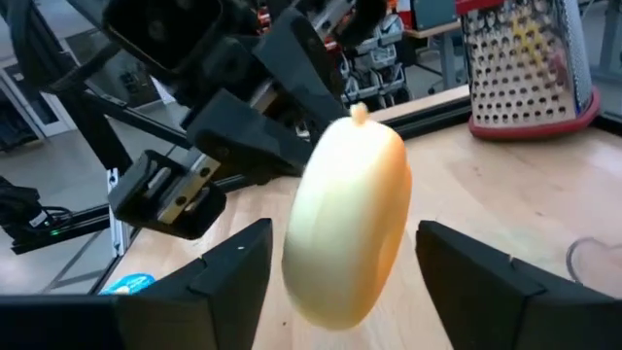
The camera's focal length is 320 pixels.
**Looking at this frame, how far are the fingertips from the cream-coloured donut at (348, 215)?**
The fingertips are 2.2 cm from the cream-coloured donut at (348, 215).

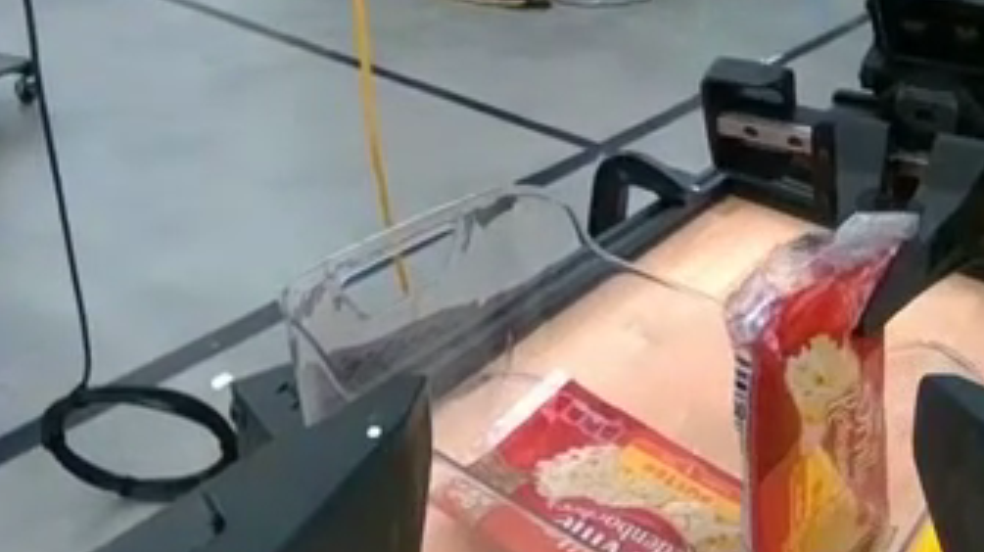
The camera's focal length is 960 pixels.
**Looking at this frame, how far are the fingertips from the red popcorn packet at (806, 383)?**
The fingertips are 20.3 cm from the red popcorn packet at (806, 383).

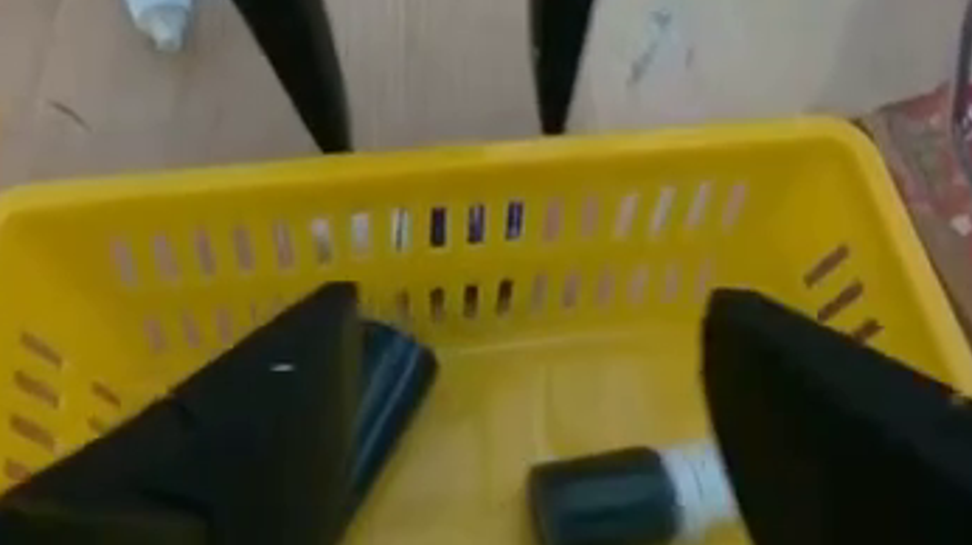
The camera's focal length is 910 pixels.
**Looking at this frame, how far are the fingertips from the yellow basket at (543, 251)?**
The fingertips are 6.5 cm from the yellow basket at (543, 251).

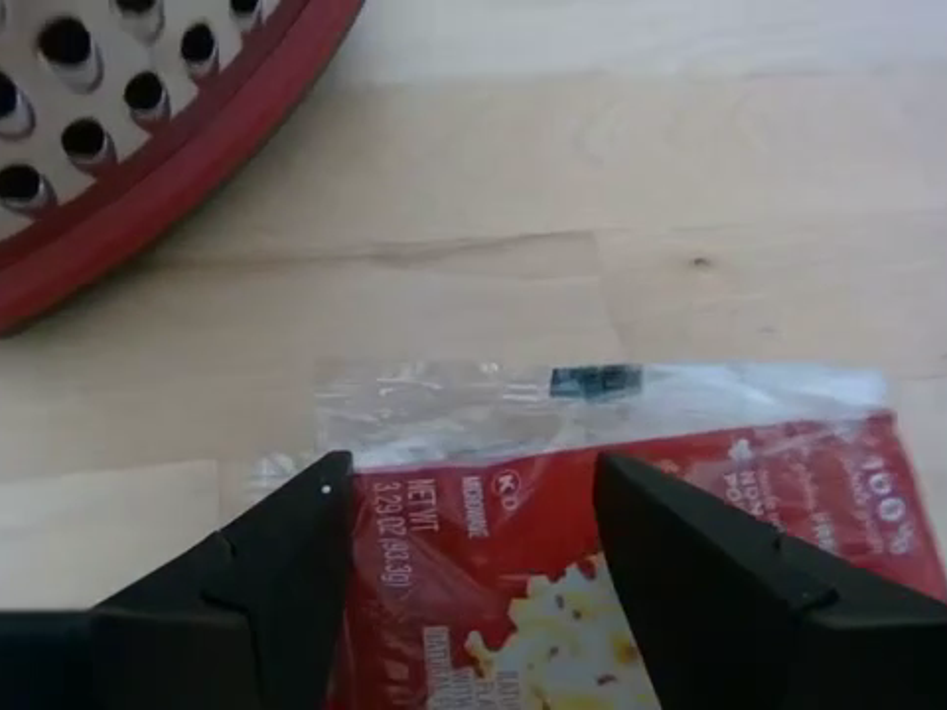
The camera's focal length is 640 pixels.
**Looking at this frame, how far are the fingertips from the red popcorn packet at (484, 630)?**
The fingertips are 2.6 cm from the red popcorn packet at (484, 630).

